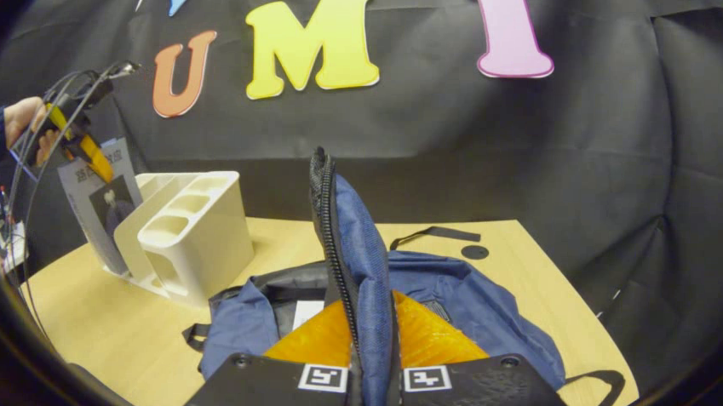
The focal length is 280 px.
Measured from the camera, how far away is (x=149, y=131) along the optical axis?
2.492 feet

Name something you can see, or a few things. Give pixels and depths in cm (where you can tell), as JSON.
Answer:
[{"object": "wooden table", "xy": [530, 261], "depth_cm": 44.2}, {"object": "small black disc", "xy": [474, 252], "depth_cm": 50.5}, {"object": "book", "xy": [105, 202]}, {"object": "bookshelf", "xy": [191, 228], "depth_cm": 33.6}]

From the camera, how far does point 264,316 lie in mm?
324

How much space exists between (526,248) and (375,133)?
1.368 feet

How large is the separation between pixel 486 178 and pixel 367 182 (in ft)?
0.866

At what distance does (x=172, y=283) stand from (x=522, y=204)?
725 millimetres

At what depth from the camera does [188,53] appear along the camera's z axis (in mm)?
641

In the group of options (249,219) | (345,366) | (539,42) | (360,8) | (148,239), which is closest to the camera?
(345,366)

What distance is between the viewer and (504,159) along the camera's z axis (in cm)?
53.1

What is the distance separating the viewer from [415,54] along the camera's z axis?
49.2 centimetres

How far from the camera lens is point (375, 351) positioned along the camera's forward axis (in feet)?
0.287

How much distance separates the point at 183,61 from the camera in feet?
2.139

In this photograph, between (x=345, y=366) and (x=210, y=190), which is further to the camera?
(x=210, y=190)

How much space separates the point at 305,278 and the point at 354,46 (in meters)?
0.533

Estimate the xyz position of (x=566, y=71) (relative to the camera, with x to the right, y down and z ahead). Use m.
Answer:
(0.427, -0.311, 0.403)

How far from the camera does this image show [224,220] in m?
0.428

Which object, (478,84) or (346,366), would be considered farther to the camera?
(478,84)

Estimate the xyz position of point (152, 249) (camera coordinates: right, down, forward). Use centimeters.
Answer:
(-30.3, 8.0, 31.5)
